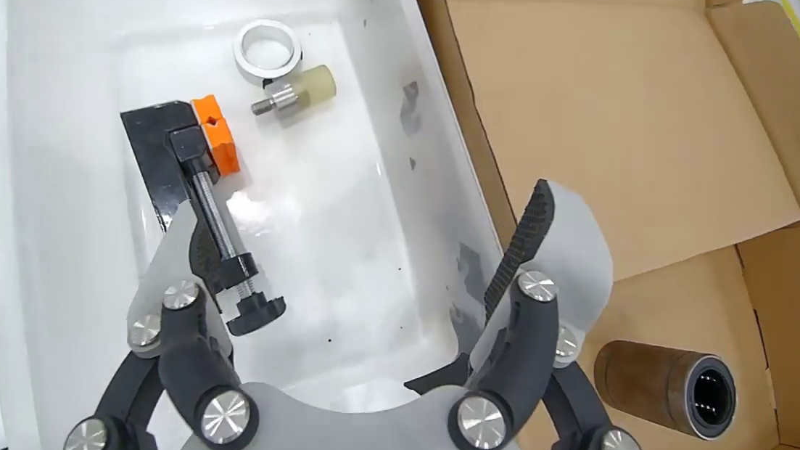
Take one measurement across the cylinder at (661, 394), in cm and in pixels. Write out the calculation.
Physical span ~ 4.8 cm
Edges: (652, 422), (678, 349)
Apparent span = sqrt((678 - 652)**2 + (422 - 349)**2) = 77 px
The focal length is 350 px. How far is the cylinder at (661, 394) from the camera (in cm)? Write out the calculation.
Depth = focal length * physical span / apparent span = 350 * 4.8 / 77 = 21.8 cm
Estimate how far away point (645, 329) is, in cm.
27.0
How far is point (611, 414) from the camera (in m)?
0.249
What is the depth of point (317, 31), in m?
0.271
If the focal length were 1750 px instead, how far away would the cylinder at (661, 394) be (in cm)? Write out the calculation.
Depth = focal length * physical span / apparent span = 1750 * 4.8 / 77 = 109.1 cm
